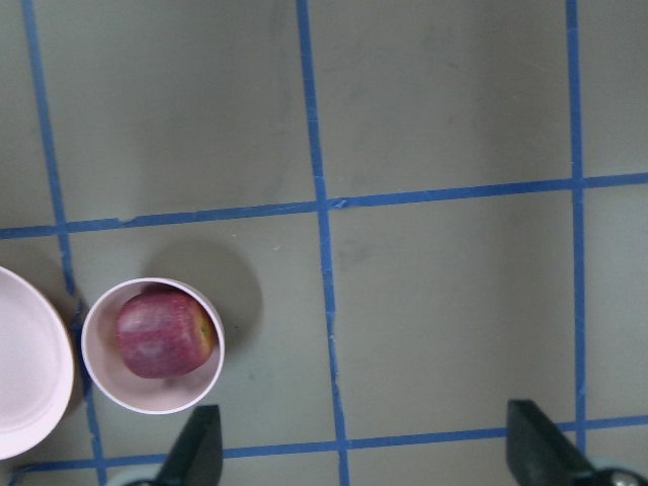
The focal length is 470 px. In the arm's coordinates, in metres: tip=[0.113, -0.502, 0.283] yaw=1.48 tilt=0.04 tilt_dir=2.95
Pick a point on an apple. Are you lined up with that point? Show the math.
Apple: pixel (165, 328)
Spot straight below the gripper: (340, 286)
Gap right in the image ≈ -0.146 m
Gap up in the image ≈ -0.023 m
Image right, in the arm's axes = (cos(yaw), sin(yaw)) = (cos(1.48), sin(1.48)) = (0.091, 0.996)
Image up, in the arm's axes = (-sin(yaw), cos(yaw)) = (-0.996, 0.091)
Move = gap right × image right + gap up × image up = -0.146 × (0.091, 0.996) + (-0.023) × (-0.996, 0.091) = (0.010, -0.148) m
Goal = tip + move = (0.113, -0.502) + (0.010, -0.148) = (0.123, -0.650) m
Length of the move = √(0.010² + (-0.148)²) = 0.148 m
Lined up (within 0.02 m)? 0.148 ≥ 0.02, so no
